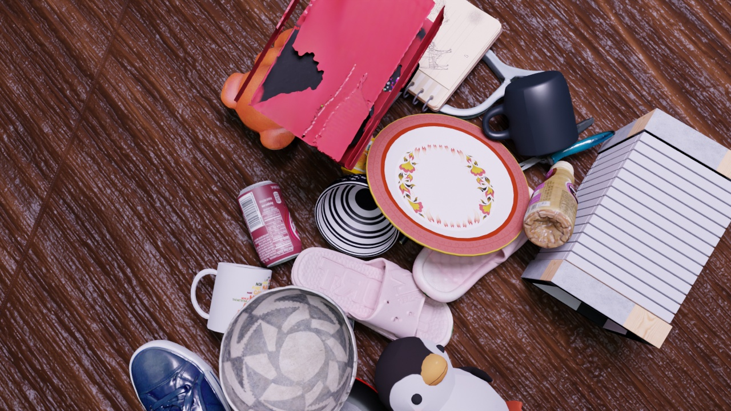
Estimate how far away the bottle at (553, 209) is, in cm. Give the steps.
Opposite edges: (564, 160), (542, 247)
True size across the view ≈ 11.9 cm
Apparent size = √((564 − 542)² + (247 − 160)²) = 90 px
Focal length ≈ 520 px
Depth = focal length × true size / apparent size = 520 × 11.9 / 90 = 68.8 cm
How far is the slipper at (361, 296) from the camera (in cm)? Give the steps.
Opposite edges: (301, 252), (452, 333)
True size across the view ≈ 23.3 cm
Apparent size = √((452 − 301)² + (333 − 252)²) = 171 px
Depth = focal length × true size / apparent size = 520 × 23.3 / 171 = 70.9 cm
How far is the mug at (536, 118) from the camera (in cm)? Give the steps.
Opposite edges: (481, 121), (575, 121)
True size across the view ≈ 13.0 cm
Apparent size = 575 − 481 = 94 px
Depth = focal length × true size / apparent size = 520 × 13.0 / 94 = 71.9 cm
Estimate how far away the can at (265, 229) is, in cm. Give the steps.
Opposite edges: (254, 183), (284, 262)
True size across the view ≈ 12.1 cm
Apparent size = √((284 − 254)² + (262 − 183)²) = 85 px
Depth = focal length × true size / apparent size = 520 × 12.1 / 85 = 74.0 cm
